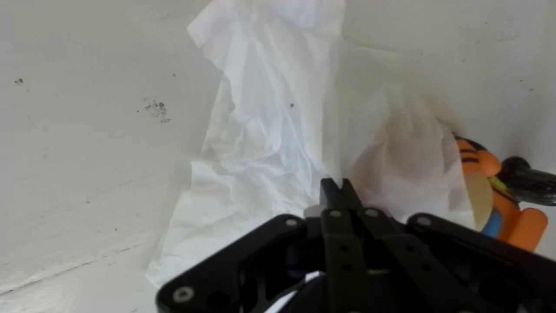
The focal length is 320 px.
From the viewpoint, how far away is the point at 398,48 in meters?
0.210

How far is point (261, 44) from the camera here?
17.6 cm

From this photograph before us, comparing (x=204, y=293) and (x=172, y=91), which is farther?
(x=172, y=91)

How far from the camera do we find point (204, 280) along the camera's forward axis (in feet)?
0.297

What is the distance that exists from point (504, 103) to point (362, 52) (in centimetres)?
13.0

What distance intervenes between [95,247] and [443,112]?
240 millimetres

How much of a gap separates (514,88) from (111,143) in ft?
0.929

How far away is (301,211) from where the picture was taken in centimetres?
19.2

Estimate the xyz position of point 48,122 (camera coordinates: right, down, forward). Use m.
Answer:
(-0.116, -0.018, 0.160)

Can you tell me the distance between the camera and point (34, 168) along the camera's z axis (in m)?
0.161

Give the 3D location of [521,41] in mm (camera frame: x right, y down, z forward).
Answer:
(181, -88, 239)

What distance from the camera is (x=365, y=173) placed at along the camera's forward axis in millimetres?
177

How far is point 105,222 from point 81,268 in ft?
0.095

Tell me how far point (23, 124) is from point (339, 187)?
0.519ft

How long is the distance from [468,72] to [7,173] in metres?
0.289

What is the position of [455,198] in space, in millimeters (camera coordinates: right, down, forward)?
(95, 22, 173)

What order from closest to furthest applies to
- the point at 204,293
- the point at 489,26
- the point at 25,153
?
the point at 204,293, the point at 25,153, the point at 489,26

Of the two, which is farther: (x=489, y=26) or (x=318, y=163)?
(x=489, y=26)

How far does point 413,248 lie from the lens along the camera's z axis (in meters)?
0.098

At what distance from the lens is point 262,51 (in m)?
0.176

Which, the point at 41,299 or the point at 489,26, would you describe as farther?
the point at 489,26

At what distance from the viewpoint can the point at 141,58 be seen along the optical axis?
0.548 feet

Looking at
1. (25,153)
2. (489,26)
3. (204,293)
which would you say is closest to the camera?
(204,293)
